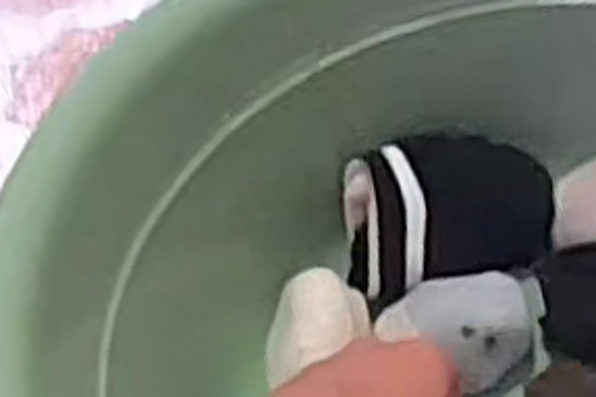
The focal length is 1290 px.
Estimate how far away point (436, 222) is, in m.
0.634
